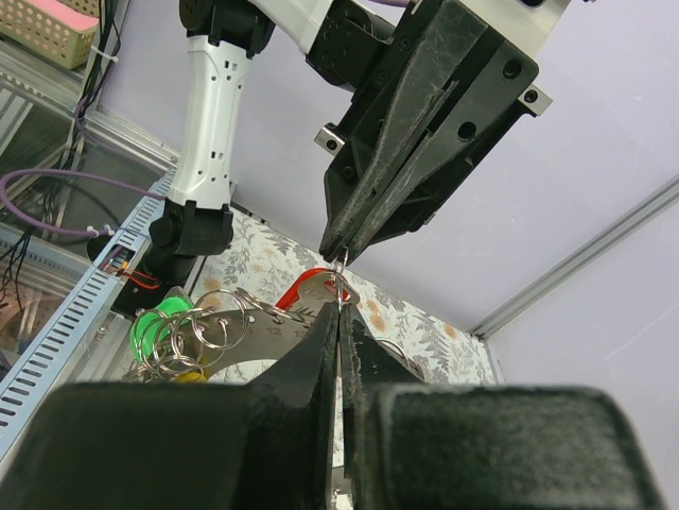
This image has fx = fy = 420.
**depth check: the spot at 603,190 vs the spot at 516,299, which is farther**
the spot at 516,299

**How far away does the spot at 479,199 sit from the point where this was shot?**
~86.0 centimeters

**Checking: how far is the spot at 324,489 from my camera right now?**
~7.0 centimeters

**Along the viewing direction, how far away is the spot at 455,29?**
~17.2 centimeters

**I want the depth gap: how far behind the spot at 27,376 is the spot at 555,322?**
~50.8 centimeters

